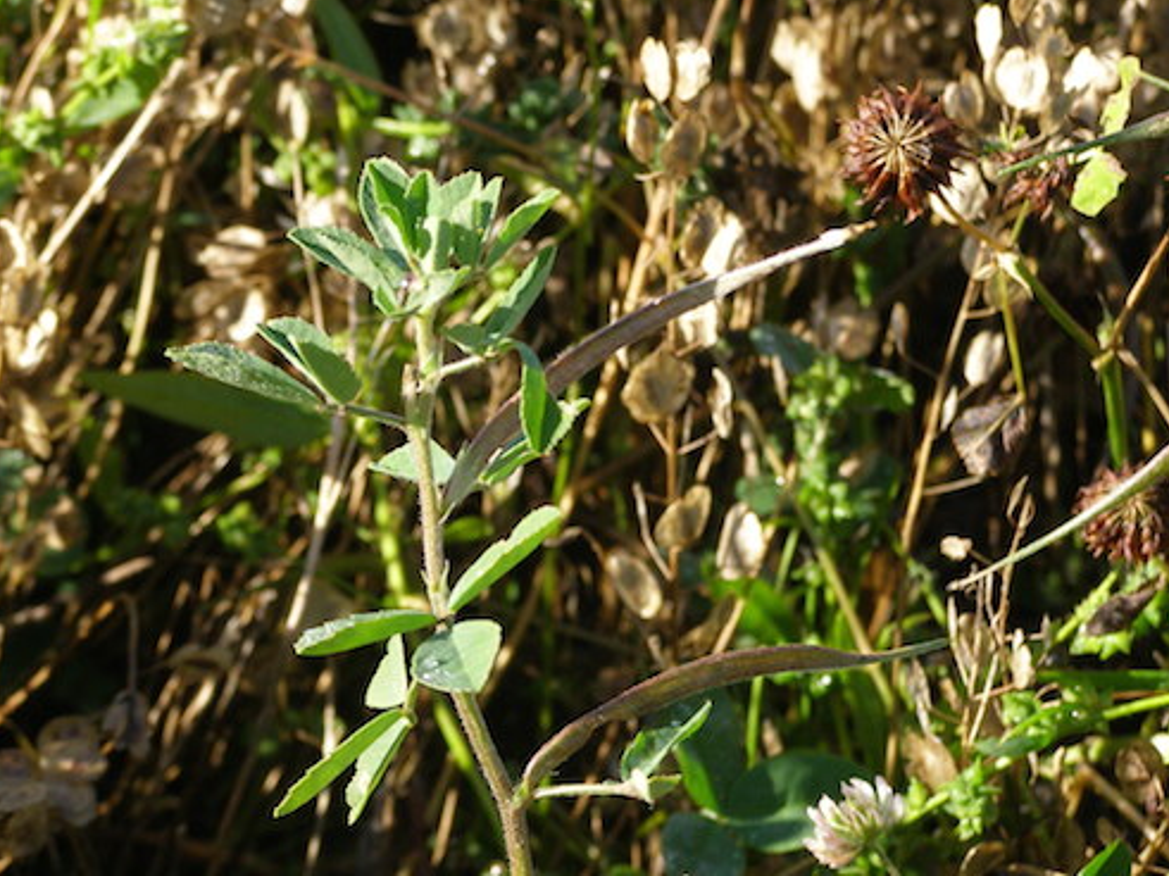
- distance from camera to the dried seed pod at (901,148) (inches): 11.8
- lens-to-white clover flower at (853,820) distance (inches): 12.3
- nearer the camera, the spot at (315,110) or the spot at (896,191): spot at (896,191)
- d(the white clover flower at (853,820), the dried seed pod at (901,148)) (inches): 2.9
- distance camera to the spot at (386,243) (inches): 11.5
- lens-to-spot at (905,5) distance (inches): 15.7
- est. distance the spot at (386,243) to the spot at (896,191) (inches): 2.2
